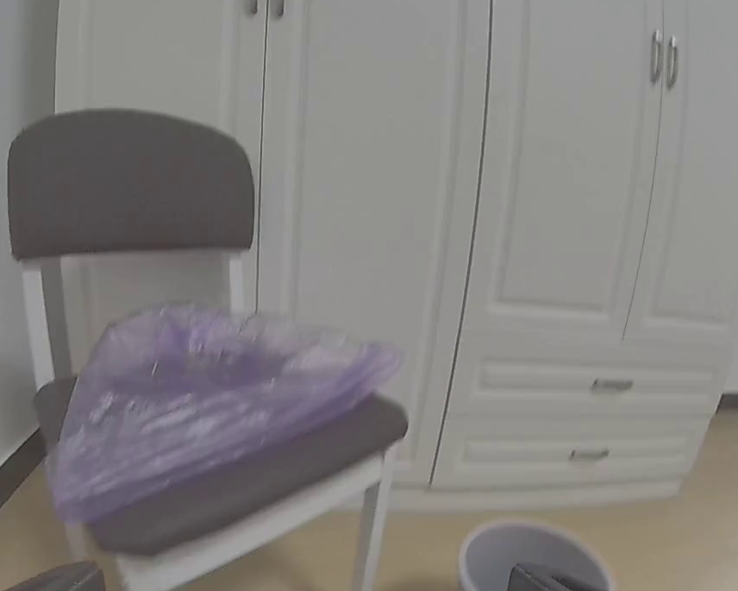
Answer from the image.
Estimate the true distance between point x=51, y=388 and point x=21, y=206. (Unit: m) Approximately 0.243 metres.
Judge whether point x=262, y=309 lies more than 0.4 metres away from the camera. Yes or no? Yes
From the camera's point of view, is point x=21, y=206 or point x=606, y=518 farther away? Farther: point x=606, y=518
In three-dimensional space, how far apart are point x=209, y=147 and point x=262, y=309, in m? Roughly 0.312 metres.
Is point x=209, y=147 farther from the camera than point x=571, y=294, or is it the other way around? Point x=571, y=294 is the farther one.
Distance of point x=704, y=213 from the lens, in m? Its depth is about 0.913 metres.
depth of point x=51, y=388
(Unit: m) Close to 0.491 metres.
